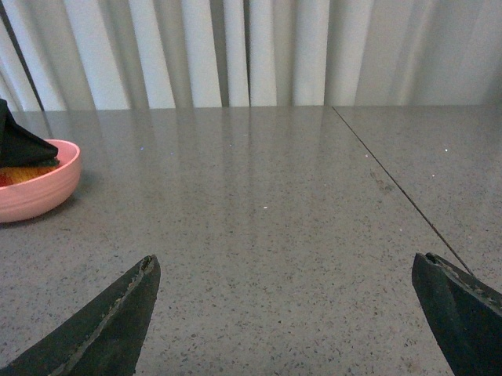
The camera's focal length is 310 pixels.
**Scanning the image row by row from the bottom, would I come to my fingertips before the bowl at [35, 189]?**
yes

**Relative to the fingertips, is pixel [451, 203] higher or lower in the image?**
higher

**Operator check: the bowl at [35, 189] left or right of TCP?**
left

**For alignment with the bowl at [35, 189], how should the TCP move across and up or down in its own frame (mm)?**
left: 212 millimeters, down: 74 millimeters

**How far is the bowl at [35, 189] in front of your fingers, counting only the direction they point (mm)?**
178 millimeters

